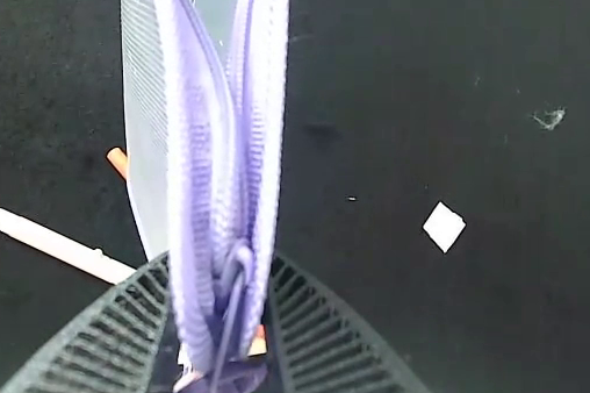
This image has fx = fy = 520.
Measure the width of the small white scrap from the image. Give it in inches. Return JSON. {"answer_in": 0.8}
What depth would a depth sensor at the camera report for the small white scrap, in inches? Return JSON. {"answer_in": 12.5}
